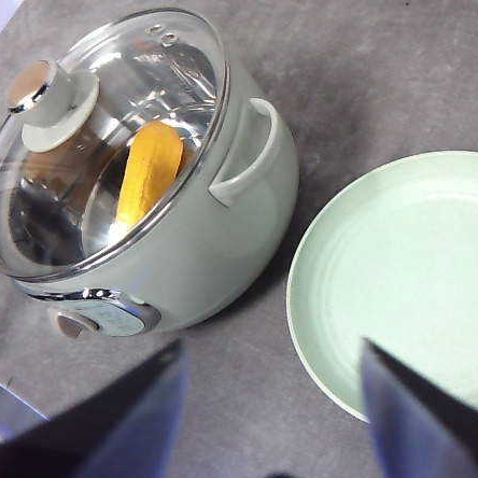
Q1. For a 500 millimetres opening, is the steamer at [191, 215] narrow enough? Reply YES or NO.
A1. YES

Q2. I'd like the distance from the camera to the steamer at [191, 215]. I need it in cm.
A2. 31.6 centimetres

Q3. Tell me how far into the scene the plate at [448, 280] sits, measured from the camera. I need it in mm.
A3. 339 millimetres

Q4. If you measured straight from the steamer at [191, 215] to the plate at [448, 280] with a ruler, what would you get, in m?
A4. 0.182 metres

